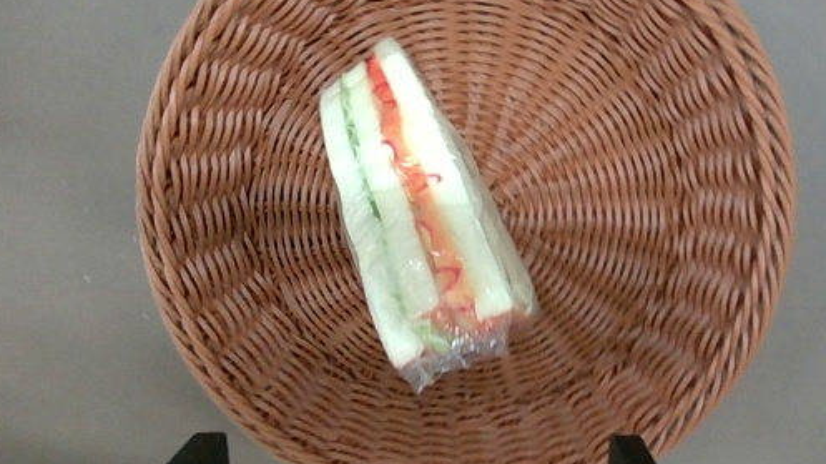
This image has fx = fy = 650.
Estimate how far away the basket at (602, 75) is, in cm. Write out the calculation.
True span ≈ 28.7 cm
Opposite edges: (138, 192), (793, 192)
Span in pixels = 793 − 138 = 655 px
Distance = focal length × true span ÷ span in pixels = 650 × 28.7 ÷ 655 = 28.5 cm
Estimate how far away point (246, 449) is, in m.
0.367
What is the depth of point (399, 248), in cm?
23.2
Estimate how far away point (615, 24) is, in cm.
30.2
